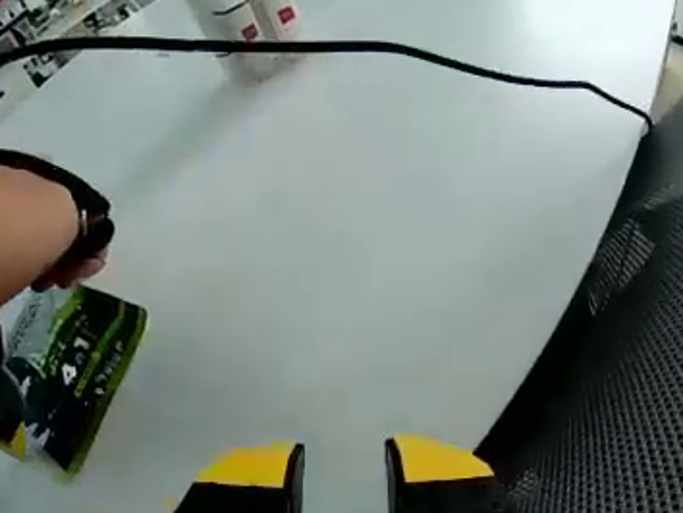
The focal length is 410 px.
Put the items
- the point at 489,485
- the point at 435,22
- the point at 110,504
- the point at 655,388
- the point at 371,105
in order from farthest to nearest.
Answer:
the point at 435,22
the point at 371,105
the point at 110,504
the point at 655,388
the point at 489,485

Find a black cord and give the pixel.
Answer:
(338, 47)

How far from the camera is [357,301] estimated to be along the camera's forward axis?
0.651 feet

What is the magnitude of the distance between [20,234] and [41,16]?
558.1 cm

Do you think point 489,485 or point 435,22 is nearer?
point 489,485

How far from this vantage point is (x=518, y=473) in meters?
0.136

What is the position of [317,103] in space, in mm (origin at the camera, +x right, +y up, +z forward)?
(-19, 123, 310)

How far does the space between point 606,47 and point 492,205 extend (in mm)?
244

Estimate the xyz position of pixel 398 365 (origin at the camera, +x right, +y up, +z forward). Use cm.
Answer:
(2.5, -4.8, 17.5)

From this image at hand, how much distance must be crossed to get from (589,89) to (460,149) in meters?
0.130

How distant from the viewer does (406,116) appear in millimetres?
274

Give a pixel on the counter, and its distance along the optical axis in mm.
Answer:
(357, 213), 231 mm

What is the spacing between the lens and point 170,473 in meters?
0.166

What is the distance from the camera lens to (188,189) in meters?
0.287

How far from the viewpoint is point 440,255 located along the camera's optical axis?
20.2 cm

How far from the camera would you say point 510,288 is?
7.17 inches

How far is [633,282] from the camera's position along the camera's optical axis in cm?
16.6

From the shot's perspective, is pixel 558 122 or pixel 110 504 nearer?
pixel 110 504

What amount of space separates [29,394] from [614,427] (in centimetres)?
33.9
